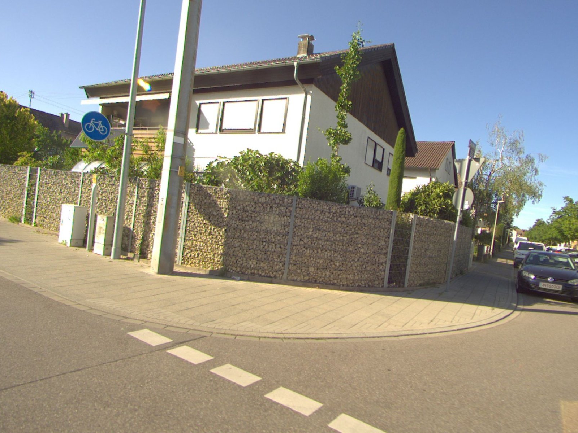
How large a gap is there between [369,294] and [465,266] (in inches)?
345

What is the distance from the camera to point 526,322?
715 centimetres

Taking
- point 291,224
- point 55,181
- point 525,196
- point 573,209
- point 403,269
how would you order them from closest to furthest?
point 291,224 → point 403,269 → point 55,181 → point 525,196 → point 573,209

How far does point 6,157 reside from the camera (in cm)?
3235

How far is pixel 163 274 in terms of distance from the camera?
7485 mm

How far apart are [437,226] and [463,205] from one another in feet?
2.78

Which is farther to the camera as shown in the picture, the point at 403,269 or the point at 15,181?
the point at 15,181

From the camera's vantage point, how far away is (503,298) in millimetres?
9468

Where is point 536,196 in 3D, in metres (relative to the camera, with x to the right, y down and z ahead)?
(22.93, -1.79, 31.52)

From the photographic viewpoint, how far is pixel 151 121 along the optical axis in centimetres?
1922

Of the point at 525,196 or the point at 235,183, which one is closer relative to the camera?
the point at 235,183

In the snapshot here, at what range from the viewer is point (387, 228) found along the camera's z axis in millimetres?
8282

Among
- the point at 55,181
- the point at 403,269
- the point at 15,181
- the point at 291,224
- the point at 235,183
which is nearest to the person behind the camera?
the point at 291,224

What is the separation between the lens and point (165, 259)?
7490mm

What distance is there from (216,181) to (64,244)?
424 cm

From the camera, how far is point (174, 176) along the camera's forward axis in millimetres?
7512

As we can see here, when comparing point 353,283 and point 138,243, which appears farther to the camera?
point 138,243

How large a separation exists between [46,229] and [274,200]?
8.01 m

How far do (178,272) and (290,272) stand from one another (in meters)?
2.47

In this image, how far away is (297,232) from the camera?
7824mm

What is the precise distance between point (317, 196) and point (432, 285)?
4.28 m

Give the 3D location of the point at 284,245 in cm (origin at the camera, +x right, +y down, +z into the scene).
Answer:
(-8, 62, 781)

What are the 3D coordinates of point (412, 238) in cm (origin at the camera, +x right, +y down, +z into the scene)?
(309, 53, 873)
